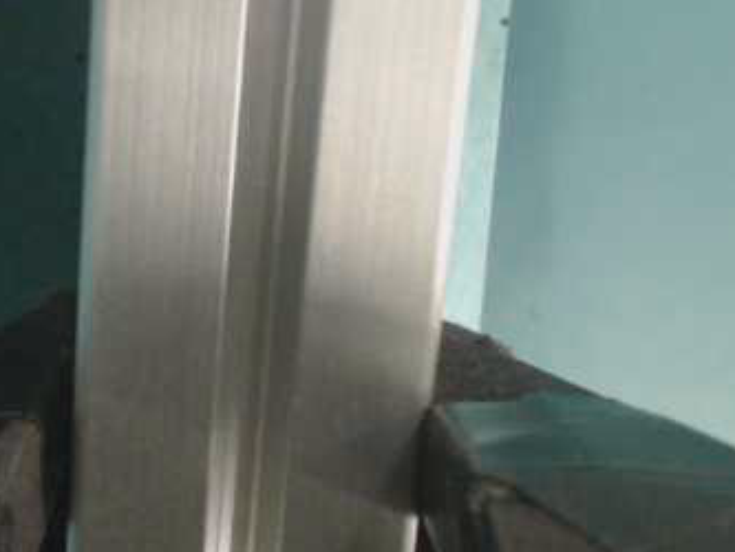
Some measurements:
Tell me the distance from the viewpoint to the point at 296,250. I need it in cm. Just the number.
11.2
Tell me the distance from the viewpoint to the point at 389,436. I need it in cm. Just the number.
11.5
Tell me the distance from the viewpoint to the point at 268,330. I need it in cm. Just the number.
11.7
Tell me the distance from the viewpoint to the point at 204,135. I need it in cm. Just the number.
10.9
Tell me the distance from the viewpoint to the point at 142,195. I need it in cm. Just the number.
10.9
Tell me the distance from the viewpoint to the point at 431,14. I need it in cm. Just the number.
10.9
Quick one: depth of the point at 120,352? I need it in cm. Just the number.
11.1
